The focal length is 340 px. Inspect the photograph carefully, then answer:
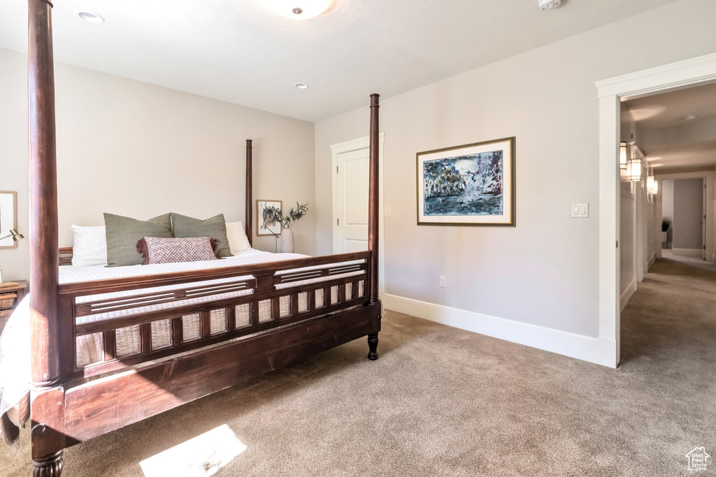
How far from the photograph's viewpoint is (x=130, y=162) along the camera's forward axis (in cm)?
331

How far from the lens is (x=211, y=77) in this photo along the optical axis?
3.25 meters

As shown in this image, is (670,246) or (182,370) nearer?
(182,370)

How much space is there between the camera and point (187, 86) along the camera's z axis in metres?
3.50

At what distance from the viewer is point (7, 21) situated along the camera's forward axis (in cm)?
236

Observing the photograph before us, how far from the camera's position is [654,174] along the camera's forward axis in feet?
25.3

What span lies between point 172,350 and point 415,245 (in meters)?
2.67

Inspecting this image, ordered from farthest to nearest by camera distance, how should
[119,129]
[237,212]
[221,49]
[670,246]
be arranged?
[670,246]
[237,212]
[119,129]
[221,49]

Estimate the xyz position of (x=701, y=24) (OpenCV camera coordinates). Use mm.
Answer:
(2142, -1338, 2090)

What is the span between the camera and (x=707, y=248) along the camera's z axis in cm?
783

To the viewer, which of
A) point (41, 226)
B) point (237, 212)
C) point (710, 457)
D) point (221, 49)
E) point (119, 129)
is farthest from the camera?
point (237, 212)

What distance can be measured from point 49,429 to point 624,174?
5.10 metres

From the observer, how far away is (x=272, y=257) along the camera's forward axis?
121 inches

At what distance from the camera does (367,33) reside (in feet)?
8.23

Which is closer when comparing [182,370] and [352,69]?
[182,370]

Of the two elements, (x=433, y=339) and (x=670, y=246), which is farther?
(x=670, y=246)

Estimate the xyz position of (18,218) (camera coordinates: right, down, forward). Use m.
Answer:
(-2.78, -0.17, 2.75)

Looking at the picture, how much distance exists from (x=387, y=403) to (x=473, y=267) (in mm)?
1735

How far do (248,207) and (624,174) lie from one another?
440 centimetres

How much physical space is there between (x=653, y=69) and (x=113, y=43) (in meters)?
3.93

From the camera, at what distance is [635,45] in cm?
232

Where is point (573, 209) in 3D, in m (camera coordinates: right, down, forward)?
(1.69, -0.23, 2.63)

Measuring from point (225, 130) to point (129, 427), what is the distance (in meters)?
3.19
